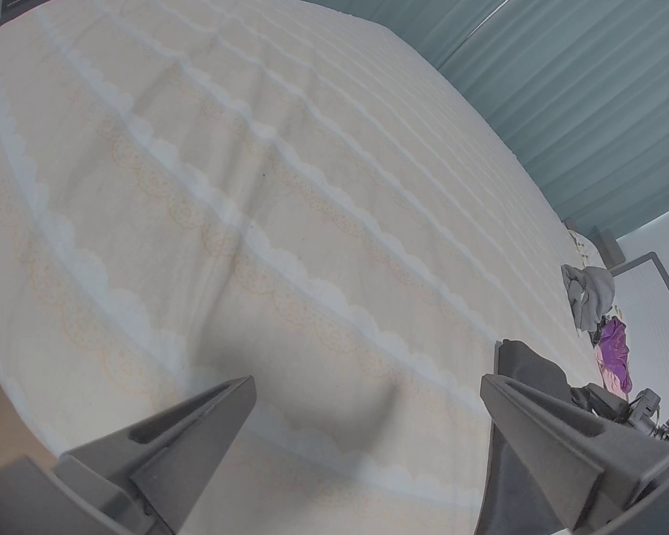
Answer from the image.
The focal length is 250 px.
shallower of pixel x=256, y=402 and pixel x=408, y=320	pixel x=256, y=402
shallower of pixel x=457, y=477 and pixel x=434, y=276	pixel x=457, y=477
shallower of pixel x=329, y=408 and pixel x=480, y=451	pixel x=329, y=408
pixel x=206, y=393 camera range (cm)	7.6
